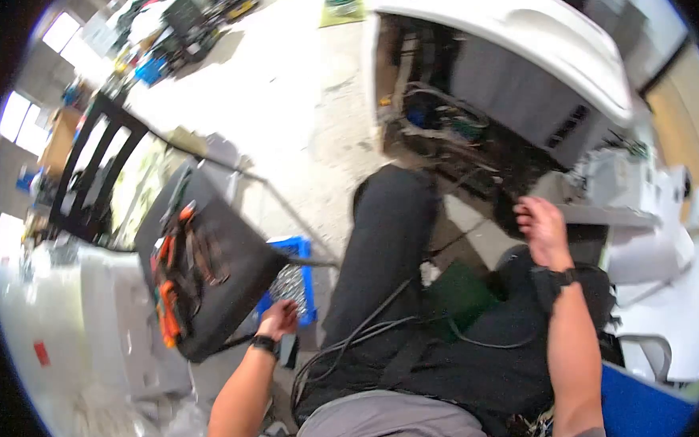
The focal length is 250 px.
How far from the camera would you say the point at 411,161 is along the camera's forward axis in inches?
32.53

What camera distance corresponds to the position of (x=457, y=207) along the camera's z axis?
2.614 ft

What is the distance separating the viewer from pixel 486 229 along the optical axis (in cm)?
78.9

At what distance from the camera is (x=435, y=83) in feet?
1.53

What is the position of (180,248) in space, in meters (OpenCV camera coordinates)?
(-0.396, 0.066, 0.472)

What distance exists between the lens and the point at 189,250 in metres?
0.47

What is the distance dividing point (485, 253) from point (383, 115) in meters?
0.59

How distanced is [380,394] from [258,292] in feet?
0.99

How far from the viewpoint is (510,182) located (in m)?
0.64

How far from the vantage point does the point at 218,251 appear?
0.45 m

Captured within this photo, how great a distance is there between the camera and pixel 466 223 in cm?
79.2

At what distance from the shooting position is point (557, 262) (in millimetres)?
265

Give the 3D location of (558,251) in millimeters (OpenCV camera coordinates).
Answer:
(312, 47, 268)

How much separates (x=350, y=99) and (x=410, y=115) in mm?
432

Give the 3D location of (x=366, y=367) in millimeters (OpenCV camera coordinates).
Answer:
(23, 220, 315)
